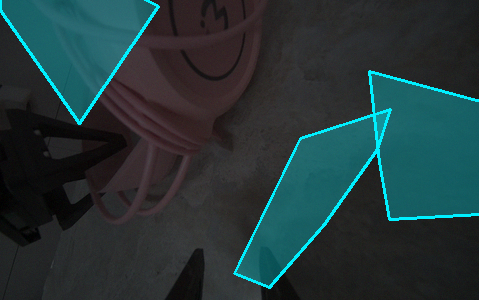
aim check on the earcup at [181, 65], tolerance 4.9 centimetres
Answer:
No
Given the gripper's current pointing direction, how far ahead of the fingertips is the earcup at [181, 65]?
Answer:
2.7 centimetres
